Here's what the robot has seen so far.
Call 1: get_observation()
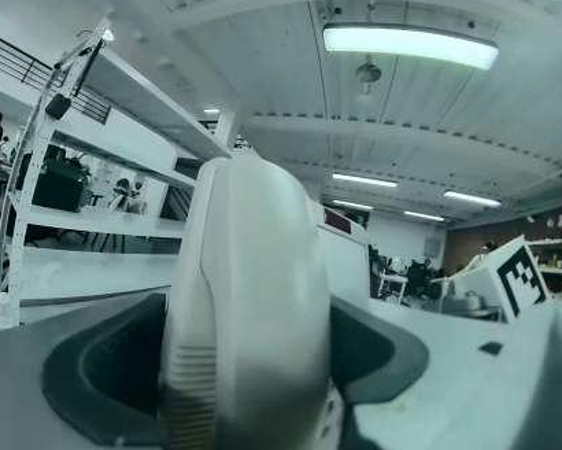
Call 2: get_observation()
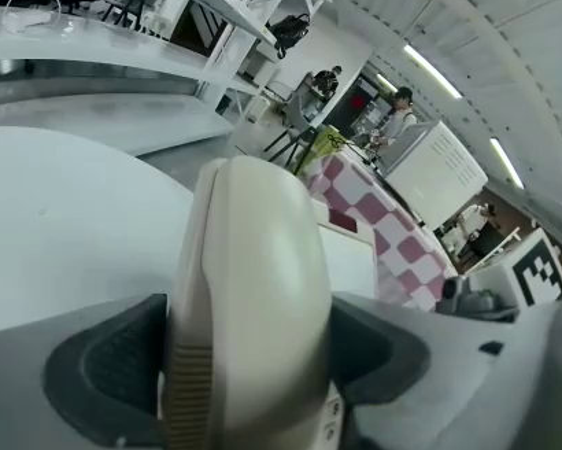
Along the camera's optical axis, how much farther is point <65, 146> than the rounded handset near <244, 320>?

0.3 feet

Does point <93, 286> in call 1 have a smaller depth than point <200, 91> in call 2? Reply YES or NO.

YES

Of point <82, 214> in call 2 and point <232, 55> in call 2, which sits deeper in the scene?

point <232, 55> in call 2

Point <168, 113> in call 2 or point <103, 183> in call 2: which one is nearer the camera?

point <103, 183> in call 2

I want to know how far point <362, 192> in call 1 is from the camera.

19.5 feet

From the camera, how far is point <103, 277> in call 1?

3.4 feet

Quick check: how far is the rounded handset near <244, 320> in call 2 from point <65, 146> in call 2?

0.9 feet

